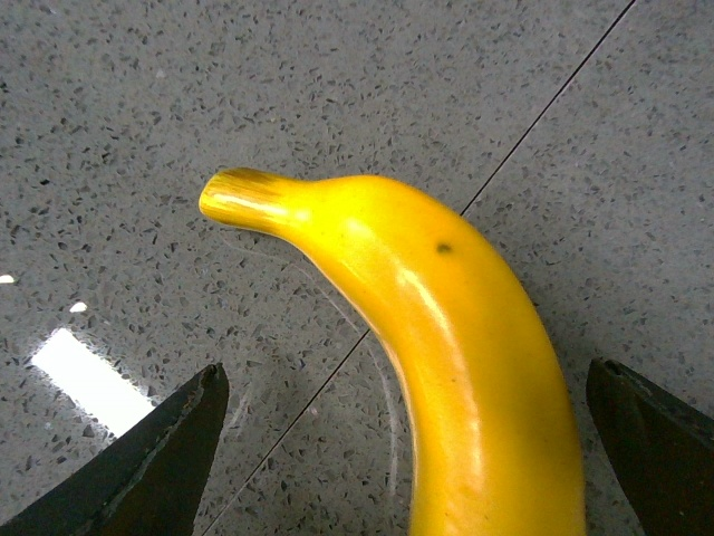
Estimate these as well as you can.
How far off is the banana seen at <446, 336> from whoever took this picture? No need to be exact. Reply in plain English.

The z-distance from the camera to the banana seen at <446, 336> is 96 millimeters.

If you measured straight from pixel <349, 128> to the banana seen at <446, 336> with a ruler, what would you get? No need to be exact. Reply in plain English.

Taking depth into account, pixel <349, 128> and the banana seen at <446, 336> are 84 millimeters apart.

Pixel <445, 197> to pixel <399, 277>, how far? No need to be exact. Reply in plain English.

The estimated distance from pixel <399, 277> to pixel <445, 197> is 53 millimeters.

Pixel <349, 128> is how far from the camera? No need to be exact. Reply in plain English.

Along the camera's viewing axis, pixel <349, 128> is 148 millimeters out.

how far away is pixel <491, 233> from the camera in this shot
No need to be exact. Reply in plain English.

The camera's distance to pixel <491, 233> comes out to 142 millimeters.

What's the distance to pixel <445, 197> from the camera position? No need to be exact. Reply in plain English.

From where the picture was taken, pixel <445, 197> is about 144 millimeters away.

